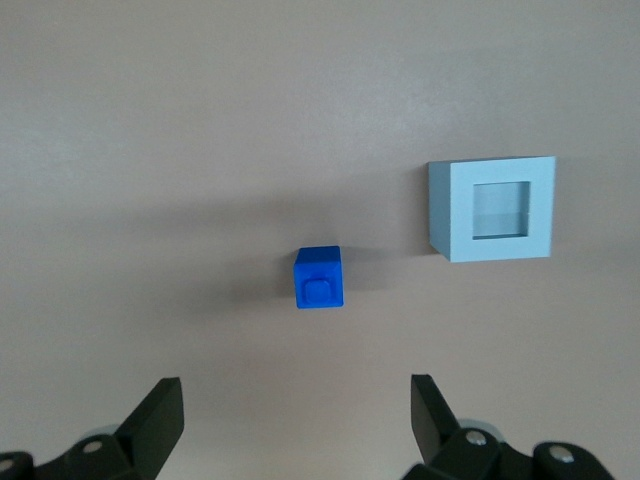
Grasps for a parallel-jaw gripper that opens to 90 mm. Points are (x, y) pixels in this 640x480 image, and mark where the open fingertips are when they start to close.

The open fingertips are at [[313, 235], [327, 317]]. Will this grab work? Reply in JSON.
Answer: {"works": true}

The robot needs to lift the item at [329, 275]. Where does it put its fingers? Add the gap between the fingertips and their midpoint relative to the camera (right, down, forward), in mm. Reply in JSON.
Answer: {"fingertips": [[286, 280], [353, 275]], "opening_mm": 68, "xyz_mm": [-5, 38, 392]}

